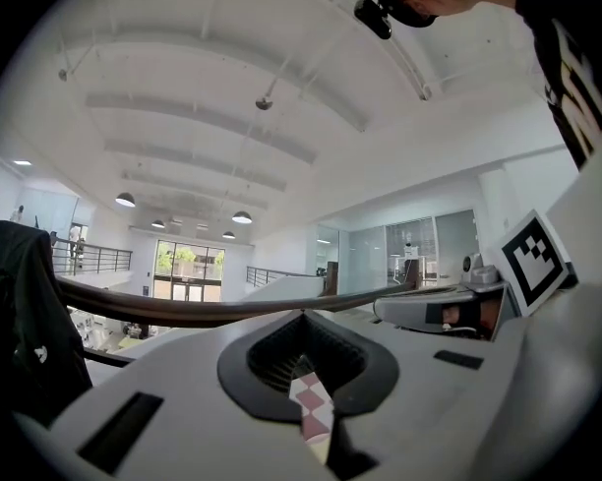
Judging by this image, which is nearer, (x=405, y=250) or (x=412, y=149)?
(x=412, y=149)

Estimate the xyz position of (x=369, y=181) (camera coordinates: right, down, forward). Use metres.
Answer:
(1.050, -0.910, 2.072)

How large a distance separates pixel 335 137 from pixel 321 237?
2434 mm

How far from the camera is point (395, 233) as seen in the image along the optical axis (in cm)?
336.3

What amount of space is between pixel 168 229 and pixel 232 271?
3306 millimetres

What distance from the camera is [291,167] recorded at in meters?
3.580

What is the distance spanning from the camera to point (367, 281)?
3.770 metres

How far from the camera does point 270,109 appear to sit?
6.680ft

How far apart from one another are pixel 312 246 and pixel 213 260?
189.48 inches

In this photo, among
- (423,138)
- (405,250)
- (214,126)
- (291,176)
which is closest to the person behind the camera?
(423,138)

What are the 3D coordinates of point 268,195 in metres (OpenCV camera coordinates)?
(-1.097, -1.506, 4.753)

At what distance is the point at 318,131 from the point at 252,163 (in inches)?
73.99

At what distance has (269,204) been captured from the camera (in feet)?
17.349

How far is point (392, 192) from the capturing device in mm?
1747

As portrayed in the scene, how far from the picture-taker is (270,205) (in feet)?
17.261

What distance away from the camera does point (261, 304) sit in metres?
0.489

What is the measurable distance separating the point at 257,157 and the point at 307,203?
1.663m

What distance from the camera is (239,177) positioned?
3.709 m

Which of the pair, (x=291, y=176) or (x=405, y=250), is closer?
(x=405, y=250)

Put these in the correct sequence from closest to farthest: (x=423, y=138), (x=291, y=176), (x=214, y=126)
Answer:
(x=423, y=138) → (x=214, y=126) → (x=291, y=176)

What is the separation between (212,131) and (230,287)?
5578mm

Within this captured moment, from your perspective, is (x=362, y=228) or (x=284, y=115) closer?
(x=284, y=115)

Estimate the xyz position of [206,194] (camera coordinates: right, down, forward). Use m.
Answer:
(-3.128, -1.520, 4.302)
